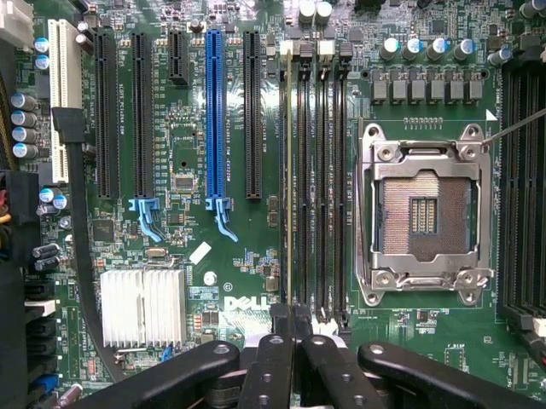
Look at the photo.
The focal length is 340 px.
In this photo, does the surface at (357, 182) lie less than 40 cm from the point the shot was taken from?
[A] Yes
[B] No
[A] Yes

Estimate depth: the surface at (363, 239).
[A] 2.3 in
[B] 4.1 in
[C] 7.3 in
[C] 7.3 in

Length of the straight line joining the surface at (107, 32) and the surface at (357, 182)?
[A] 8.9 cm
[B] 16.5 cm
[B] 16.5 cm

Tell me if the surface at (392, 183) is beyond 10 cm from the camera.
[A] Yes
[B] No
[A] Yes

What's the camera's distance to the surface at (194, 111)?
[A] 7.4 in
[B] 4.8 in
[A] 7.4 in

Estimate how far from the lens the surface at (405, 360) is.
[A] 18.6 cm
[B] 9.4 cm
[B] 9.4 cm

